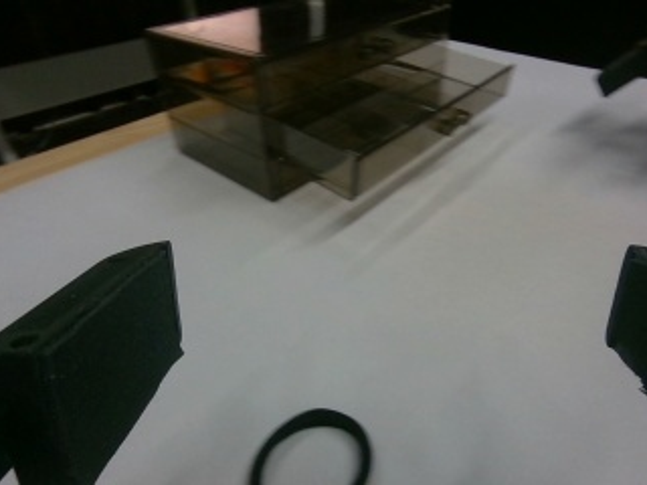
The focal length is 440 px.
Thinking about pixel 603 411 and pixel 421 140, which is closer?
pixel 603 411

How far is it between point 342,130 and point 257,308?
0.174m

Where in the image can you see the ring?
[314, 453]

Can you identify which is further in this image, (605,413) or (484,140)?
(484,140)

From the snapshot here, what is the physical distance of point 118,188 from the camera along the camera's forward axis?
0.359m

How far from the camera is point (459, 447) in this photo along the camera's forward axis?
18.3 cm

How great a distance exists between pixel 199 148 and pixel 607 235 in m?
0.318

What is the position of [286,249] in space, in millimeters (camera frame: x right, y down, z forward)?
(-24, 5, 291)

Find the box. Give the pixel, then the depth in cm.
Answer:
[328, 89], 32.9 cm

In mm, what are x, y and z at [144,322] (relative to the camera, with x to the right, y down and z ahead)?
(-32, 14, 80)

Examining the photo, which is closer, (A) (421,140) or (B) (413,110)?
(A) (421,140)

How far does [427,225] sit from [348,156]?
8.1cm

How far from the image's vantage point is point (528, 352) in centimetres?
21.8

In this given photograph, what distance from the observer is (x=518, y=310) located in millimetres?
240

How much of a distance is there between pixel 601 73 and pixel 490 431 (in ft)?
1.162

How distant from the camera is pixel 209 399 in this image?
211 mm

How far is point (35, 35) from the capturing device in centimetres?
157.7

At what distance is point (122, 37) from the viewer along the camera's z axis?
177.4 cm

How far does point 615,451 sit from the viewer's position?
0.577 feet
